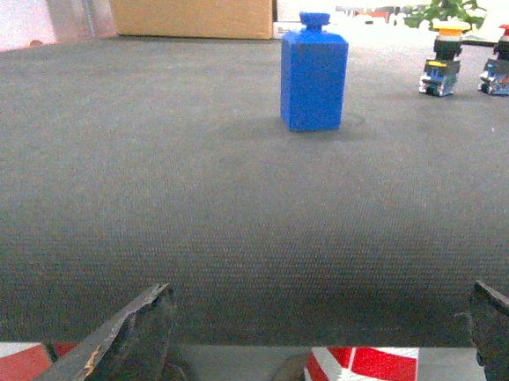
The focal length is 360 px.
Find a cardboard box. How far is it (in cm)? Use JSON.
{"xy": [245, 19], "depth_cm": 98.2}
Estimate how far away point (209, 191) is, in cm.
21.0
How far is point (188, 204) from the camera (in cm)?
19.9
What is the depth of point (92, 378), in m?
0.066
